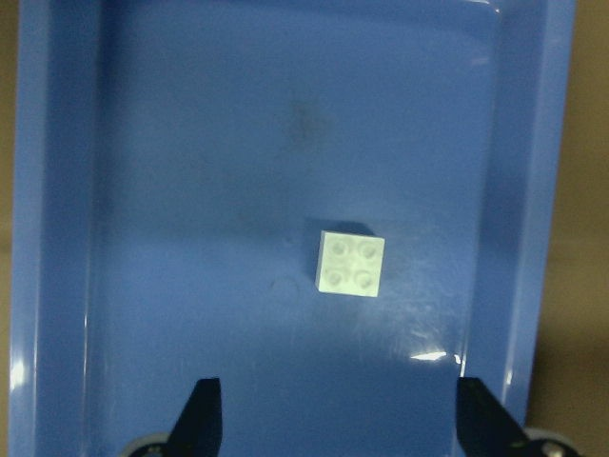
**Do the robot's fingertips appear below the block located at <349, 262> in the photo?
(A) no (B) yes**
B

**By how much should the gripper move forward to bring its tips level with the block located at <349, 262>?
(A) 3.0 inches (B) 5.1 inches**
A

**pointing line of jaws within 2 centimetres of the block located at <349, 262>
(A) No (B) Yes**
A

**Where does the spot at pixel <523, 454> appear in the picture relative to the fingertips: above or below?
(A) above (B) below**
B

